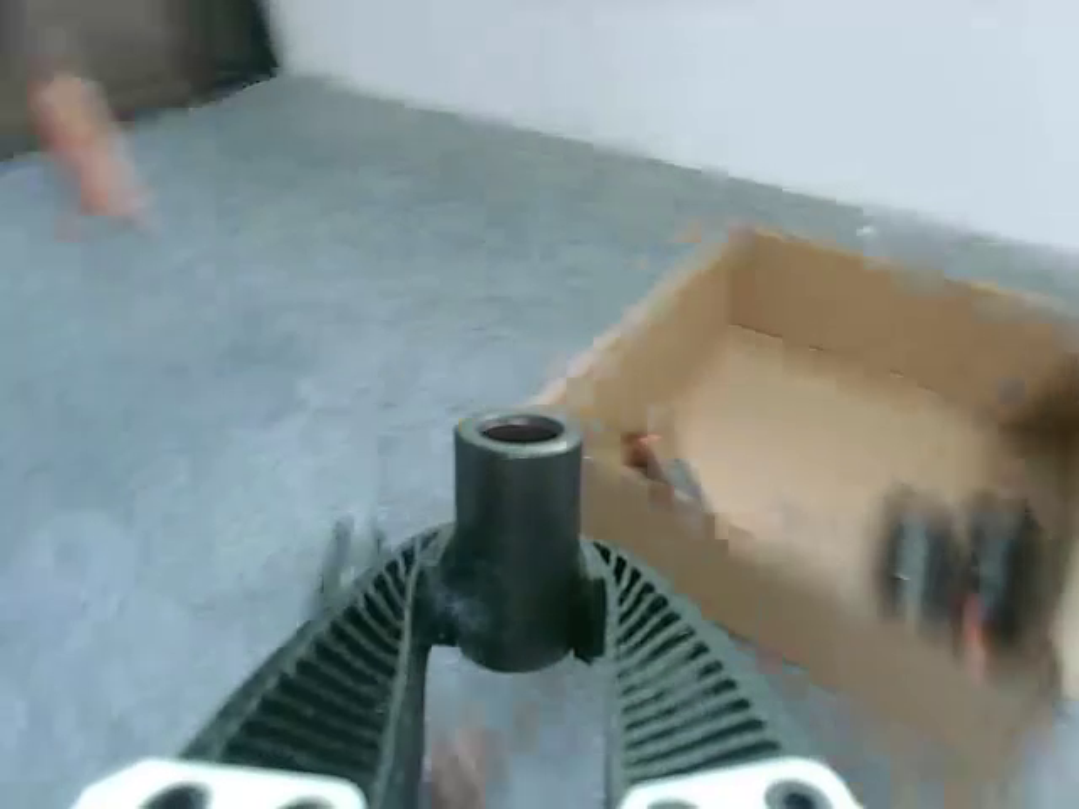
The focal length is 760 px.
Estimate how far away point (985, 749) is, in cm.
18.8
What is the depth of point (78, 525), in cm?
28.6
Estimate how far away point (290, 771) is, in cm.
7.6
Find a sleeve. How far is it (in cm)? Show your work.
Location: (516, 504)
Opposite edges: (512, 412), (512, 671)
Size in pixels = 671 - 412 = 259 px
Actual size: about 3.8 cm
Depth = focal length * actual size / size in pixels = 760 * 3.8 / 259 = 11.2 cm
